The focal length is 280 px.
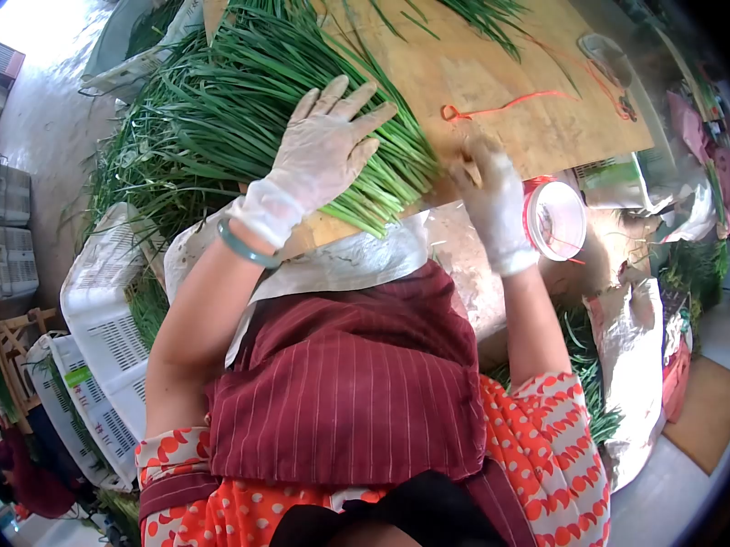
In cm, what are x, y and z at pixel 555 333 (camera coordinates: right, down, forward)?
(21.6, 6.7, 25.7)

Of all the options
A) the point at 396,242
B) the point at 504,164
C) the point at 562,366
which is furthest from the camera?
the point at 396,242

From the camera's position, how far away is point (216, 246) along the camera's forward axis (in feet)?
0.691

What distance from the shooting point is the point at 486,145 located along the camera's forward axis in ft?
0.797

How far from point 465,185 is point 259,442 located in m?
0.279

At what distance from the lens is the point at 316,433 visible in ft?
0.506

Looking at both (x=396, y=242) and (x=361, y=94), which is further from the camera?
(x=396, y=242)

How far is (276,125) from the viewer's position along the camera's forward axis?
28.0 centimetres

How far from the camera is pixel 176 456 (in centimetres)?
13.4

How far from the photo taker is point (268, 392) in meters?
0.175

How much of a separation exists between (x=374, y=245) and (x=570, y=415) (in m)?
0.312

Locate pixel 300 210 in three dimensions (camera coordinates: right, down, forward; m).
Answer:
(-0.055, -0.054, 0.232)

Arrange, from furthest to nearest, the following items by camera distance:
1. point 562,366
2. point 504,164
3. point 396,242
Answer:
point 396,242 > point 562,366 > point 504,164

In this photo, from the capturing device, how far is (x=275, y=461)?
5.37 inches

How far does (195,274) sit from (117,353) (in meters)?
0.742

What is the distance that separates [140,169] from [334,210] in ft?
1.810

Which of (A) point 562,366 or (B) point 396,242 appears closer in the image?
(A) point 562,366

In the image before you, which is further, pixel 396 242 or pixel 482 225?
pixel 396 242

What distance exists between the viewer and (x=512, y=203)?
0.781 feet

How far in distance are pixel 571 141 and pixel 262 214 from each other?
1.557 ft

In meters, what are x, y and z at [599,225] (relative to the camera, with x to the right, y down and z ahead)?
(0.964, -0.189, 0.832)

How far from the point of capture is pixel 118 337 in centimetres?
60.2

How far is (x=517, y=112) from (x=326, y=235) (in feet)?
1.125
